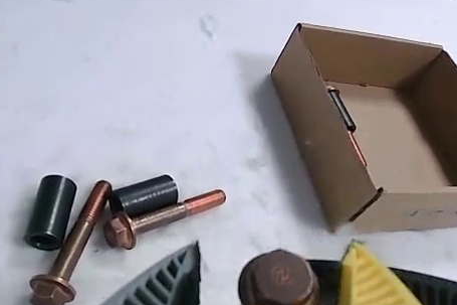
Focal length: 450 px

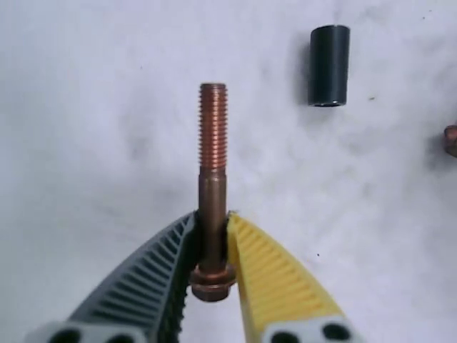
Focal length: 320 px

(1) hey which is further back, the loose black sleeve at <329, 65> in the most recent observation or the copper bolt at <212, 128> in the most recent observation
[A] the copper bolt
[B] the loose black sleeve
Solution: [B] the loose black sleeve
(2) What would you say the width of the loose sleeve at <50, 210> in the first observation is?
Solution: 1.7 centimetres
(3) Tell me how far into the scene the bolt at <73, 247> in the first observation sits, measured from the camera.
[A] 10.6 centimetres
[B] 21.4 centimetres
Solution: [B] 21.4 centimetres
